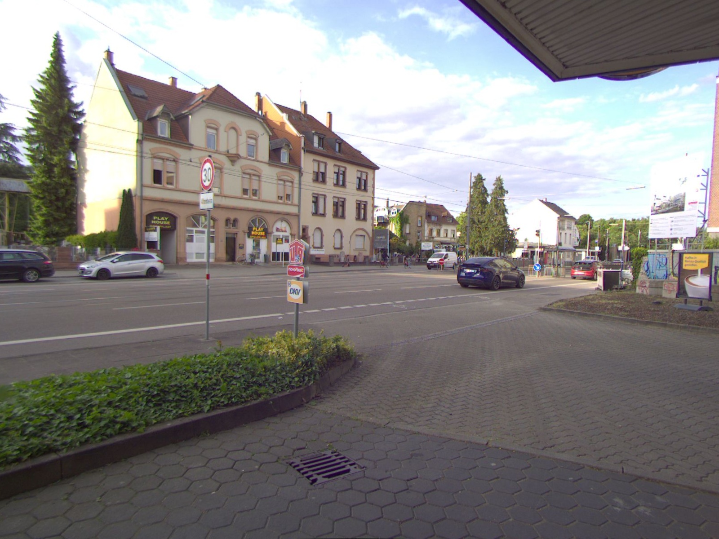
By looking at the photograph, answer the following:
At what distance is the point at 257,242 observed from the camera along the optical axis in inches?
1621

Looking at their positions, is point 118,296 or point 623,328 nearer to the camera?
point 623,328

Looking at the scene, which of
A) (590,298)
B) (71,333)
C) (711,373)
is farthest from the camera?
(590,298)

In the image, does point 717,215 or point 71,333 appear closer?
point 71,333

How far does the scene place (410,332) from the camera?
9.92 meters

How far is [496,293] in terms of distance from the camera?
761 inches

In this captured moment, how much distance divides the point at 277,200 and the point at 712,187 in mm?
35311

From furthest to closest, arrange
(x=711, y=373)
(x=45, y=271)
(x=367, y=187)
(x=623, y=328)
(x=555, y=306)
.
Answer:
(x=367, y=187) → (x=45, y=271) → (x=555, y=306) → (x=623, y=328) → (x=711, y=373)

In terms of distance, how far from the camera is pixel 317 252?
47.0 meters

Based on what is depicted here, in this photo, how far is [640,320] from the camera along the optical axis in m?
10.5

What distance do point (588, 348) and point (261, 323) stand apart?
6.67m

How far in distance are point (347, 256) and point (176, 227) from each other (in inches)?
809

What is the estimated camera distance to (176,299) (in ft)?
45.6

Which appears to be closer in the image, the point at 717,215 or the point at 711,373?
the point at 711,373

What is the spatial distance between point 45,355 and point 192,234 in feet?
102

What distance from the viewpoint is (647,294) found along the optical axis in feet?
53.5

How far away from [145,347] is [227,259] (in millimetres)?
32211

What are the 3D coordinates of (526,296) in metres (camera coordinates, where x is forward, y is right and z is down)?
(17.95, 6.76, 1.05)

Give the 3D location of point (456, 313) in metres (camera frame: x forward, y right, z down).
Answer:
(12.70, 2.78, 1.20)

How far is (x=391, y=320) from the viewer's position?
37.4 ft

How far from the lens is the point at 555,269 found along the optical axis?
37.4 metres

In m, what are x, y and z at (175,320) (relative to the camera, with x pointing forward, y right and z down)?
(10.66, -4.46, 1.18)

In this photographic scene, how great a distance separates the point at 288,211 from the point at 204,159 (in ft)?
117
